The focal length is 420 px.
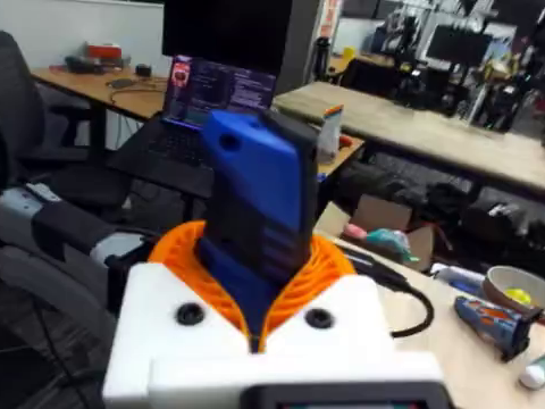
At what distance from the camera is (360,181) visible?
239.5 centimetres

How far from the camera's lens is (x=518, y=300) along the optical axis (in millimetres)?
787

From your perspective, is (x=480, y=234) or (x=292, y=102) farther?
(x=480, y=234)

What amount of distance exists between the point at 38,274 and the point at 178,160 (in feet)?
2.112

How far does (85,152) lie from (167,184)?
1.948ft

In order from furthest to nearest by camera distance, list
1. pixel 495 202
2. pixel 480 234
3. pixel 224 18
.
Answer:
pixel 495 202
pixel 480 234
pixel 224 18

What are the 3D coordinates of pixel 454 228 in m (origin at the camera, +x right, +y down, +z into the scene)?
(1.108, 0.148, 2.623)

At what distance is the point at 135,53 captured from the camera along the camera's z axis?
7.986 feet

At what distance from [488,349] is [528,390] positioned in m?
0.074

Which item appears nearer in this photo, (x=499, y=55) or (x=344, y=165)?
(x=344, y=165)

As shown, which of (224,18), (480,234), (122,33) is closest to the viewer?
(224,18)

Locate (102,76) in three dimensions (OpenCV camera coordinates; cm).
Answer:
(-86.3, -65.1, 205.0)

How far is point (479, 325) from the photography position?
0.713 metres

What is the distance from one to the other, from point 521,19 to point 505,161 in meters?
3.721

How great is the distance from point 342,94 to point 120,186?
62.58 inches

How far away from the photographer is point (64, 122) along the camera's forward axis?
7.018 feet

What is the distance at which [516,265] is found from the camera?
2454 millimetres

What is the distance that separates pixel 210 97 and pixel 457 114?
7.145ft

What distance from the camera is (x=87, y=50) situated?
213.2 centimetres

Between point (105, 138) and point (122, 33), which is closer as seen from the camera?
point (105, 138)

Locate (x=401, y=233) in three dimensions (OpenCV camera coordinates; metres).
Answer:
(0.307, 0.069, 1.021)

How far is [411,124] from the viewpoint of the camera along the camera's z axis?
2.282 metres

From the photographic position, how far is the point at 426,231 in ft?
3.625
